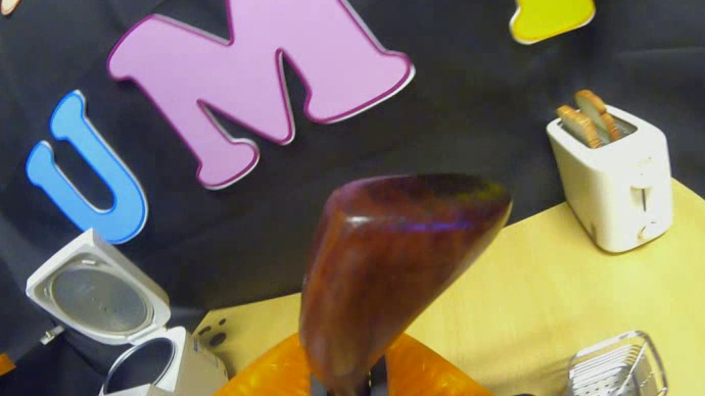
For the point at column 251, row 251 versus the point at column 230, row 84, the deeper object is the point at column 251, row 251.
The additional distance from the camera to the point at column 517, row 23, beyond the point at column 372, row 225, is 284 millimeters.
The photo places the point at column 248, row 276 at a depth of 646 millimeters.
In camera coordinates, the point at column 196, row 45 has a depth of 346 millimeters.
Relative to the camera, the point at column 332, row 233 sits at a depth of 65 millimeters.
distance from the point at column 332, row 233 to the point at column 372, row 225 is roughly 9 millimeters
